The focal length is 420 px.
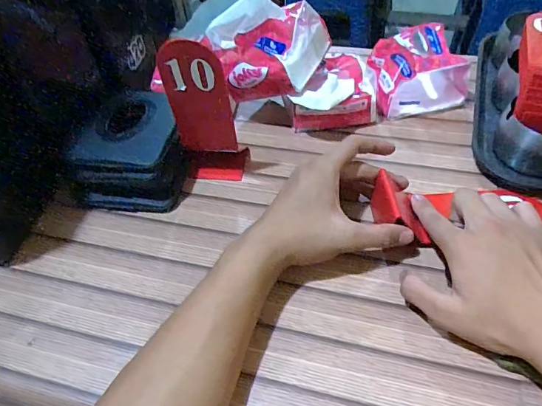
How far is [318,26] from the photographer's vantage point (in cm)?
48.0

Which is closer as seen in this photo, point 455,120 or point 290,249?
point 290,249

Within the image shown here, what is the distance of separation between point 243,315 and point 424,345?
14.9 centimetres

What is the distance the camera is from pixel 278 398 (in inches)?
12.40

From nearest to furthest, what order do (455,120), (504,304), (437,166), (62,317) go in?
(504,304) → (62,317) → (437,166) → (455,120)

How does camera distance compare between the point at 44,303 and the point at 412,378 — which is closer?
the point at 412,378

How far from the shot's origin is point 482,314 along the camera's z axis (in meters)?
0.30

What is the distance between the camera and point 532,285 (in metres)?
0.29

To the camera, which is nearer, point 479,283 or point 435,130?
point 479,283

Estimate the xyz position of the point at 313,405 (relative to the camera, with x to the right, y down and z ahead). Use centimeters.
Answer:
(3.2, 14.9, 31.2)

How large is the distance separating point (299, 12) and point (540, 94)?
10.12 inches

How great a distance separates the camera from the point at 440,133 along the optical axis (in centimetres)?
48.9

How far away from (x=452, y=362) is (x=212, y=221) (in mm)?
248

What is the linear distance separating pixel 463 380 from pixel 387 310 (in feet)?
0.25

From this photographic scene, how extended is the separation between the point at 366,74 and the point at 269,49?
12.3cm

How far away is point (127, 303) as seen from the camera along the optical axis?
15.09 inches

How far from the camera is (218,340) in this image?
0.948 feet

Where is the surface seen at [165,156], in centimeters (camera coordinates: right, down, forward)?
(-11.1, -4.8, 44.4)

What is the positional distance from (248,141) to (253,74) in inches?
3.09

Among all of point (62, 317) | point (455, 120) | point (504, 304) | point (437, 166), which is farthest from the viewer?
point (455, 120)

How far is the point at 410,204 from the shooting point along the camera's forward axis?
40.8cm

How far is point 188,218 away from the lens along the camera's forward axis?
43.1 cm

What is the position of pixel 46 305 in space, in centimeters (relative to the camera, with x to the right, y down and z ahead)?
(-19.7, 9.0, 37.2)
